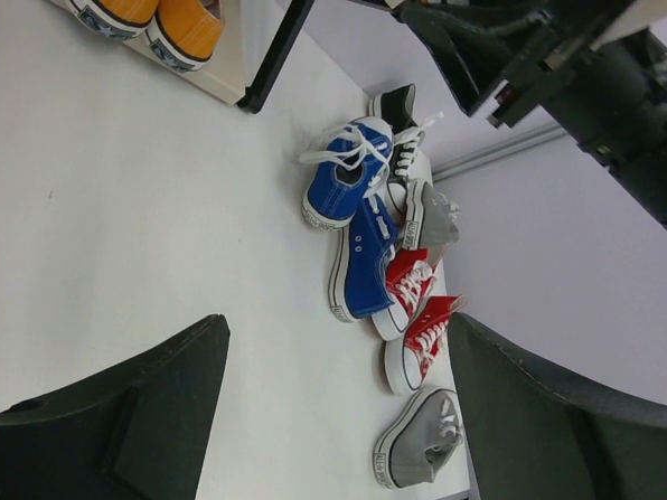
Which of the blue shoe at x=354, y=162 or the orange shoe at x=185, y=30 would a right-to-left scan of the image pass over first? the blue shoe
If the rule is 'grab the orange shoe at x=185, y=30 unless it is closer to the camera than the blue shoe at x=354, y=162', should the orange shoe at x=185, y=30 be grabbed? no
